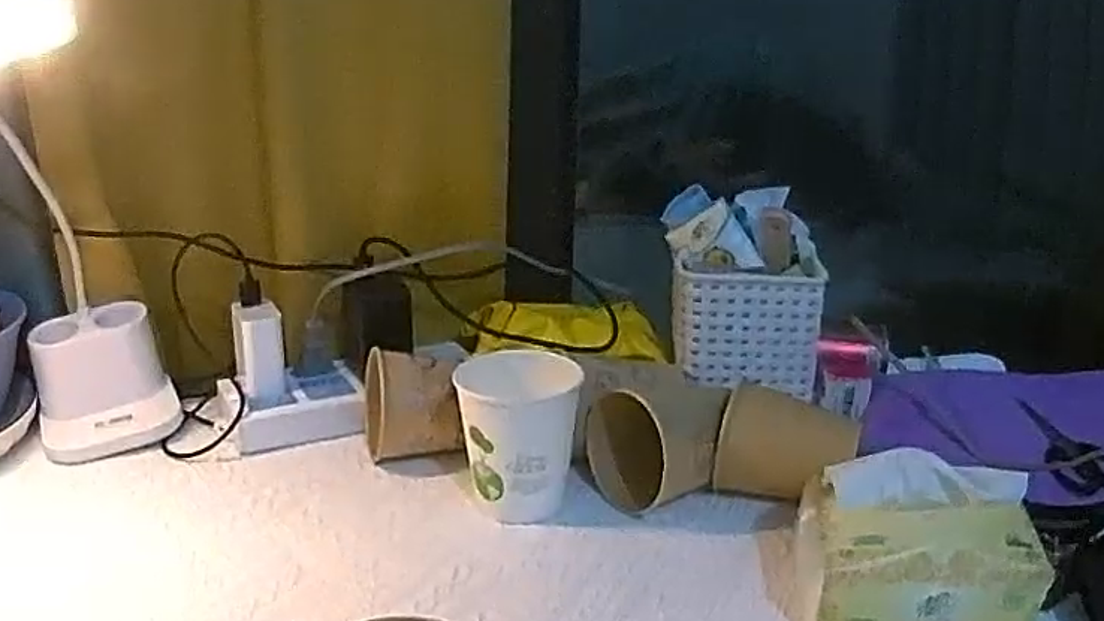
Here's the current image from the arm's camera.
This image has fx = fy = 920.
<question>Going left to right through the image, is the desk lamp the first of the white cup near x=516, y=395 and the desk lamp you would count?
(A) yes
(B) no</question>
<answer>A</answer>
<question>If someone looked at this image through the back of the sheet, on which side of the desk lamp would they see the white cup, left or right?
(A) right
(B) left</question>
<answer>B</answer>
